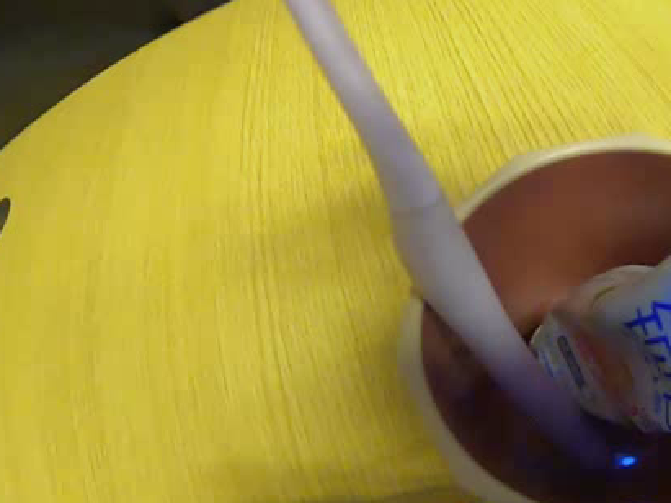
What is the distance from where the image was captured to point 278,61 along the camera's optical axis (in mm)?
318

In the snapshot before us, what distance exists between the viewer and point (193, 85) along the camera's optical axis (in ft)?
1.131

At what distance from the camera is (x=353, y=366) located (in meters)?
0.194

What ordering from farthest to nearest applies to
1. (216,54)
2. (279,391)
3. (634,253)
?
(216,54) → (279,391) → (634,253)

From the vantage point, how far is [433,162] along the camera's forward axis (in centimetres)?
22.6

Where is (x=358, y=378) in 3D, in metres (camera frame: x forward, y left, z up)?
(0.191, -0.007, -0.052)

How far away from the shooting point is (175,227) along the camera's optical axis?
275 mm

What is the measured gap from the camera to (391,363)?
18.8 centimetres

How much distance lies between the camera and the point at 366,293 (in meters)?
0.207

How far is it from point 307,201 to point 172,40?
0.281 meters

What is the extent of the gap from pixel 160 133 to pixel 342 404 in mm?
239

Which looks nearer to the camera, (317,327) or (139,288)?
(317,327)

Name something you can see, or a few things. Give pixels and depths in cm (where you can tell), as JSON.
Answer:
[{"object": "cup", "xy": [559, 219], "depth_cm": 10.6}, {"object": "bench", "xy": [188, 338], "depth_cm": 23.5}, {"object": "toothbrush", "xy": [413, 195]}]

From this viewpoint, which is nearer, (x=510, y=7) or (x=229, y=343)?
(x=229, y=343)

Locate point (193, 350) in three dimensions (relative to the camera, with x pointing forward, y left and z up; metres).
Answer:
(0.231, 0.068, -0.047)

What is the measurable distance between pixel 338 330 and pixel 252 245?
68mm

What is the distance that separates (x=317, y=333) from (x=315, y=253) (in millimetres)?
40

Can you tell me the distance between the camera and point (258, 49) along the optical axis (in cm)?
33.6
